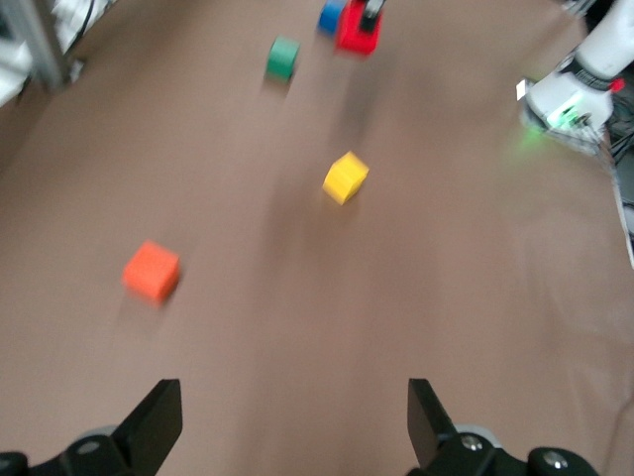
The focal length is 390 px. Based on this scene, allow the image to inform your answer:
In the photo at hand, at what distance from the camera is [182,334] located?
51.0cm

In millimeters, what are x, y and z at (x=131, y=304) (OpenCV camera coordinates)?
(-252, 83, 509)

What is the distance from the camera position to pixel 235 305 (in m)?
0.548

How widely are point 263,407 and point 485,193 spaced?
61.4cm

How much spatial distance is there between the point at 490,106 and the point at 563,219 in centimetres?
33.6

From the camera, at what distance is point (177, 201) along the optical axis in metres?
0.600

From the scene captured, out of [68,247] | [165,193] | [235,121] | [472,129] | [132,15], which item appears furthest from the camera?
[472,129]

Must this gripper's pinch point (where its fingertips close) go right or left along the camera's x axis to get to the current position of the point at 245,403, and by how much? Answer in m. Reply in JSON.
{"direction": "left", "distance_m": 0.086}

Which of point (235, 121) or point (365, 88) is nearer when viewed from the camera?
point (235, 121)

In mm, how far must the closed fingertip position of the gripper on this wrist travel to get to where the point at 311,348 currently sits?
396

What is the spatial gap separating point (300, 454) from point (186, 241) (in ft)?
1.095

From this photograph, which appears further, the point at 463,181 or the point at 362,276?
the point at 463,181

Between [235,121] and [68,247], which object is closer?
[68,247]

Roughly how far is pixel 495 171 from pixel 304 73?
473 mm

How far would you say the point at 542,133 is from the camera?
0.977 metres

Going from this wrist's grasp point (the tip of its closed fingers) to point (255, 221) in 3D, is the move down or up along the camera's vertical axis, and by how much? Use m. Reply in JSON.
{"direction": "up", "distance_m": 0.096}

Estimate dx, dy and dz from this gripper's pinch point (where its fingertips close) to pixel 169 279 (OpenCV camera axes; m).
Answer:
(-0.188, -0.014, 0.341)

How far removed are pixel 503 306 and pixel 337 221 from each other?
33.5 cm

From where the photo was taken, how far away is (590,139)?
102.9 centimetres

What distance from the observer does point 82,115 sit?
0.622 m

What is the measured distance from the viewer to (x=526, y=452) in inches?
22.25

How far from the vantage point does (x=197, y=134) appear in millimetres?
669

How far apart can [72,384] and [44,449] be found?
2.67 inches

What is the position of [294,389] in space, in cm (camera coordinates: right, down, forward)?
(-3.4, 19.8, 51.8)

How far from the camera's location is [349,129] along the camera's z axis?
783 millimetres

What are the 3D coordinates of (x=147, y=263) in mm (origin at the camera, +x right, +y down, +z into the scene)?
(-224, 27, 495)

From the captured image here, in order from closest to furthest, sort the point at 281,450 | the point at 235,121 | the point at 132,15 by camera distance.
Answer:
the point at 281,450 → the point at 235,121 → the point at 132,15
